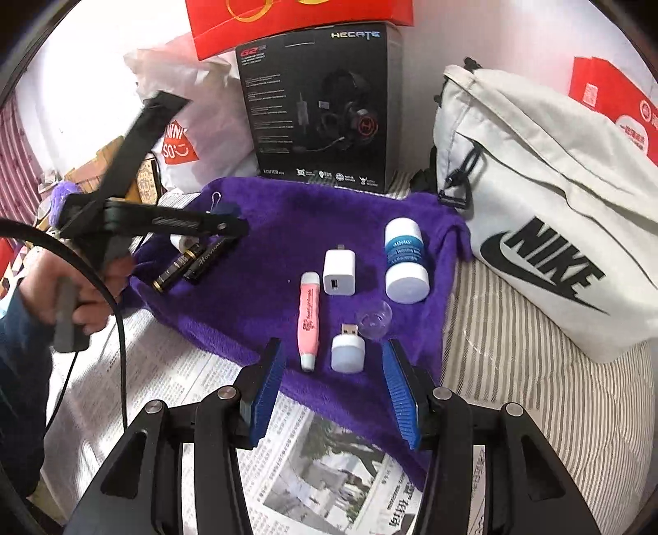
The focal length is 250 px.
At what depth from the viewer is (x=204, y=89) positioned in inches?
9.61

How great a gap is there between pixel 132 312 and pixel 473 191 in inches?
15.12

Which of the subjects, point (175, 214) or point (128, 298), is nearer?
point (175, 214)

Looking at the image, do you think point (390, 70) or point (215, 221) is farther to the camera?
point (390, 70)

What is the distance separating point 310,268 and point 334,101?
0.680 ft

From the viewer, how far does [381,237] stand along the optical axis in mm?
261

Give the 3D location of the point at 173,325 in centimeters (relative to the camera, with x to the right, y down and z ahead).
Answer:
(-14.6, 3.9, 19.1)

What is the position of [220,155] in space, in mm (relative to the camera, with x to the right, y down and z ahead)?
(-181, -197, 330)

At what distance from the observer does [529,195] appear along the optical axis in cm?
15.2

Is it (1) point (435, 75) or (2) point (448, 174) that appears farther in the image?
(1) point (435, 75)

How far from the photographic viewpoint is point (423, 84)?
0.261 metres

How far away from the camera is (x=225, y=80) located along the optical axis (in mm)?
279

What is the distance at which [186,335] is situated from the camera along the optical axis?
0.622 ft

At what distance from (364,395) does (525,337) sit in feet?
0.522

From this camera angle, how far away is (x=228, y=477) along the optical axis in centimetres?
4.1

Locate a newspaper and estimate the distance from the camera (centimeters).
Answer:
(321, 457), 14.0 centimeters

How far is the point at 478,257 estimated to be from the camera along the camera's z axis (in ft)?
0.751

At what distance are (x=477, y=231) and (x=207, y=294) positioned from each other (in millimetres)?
273
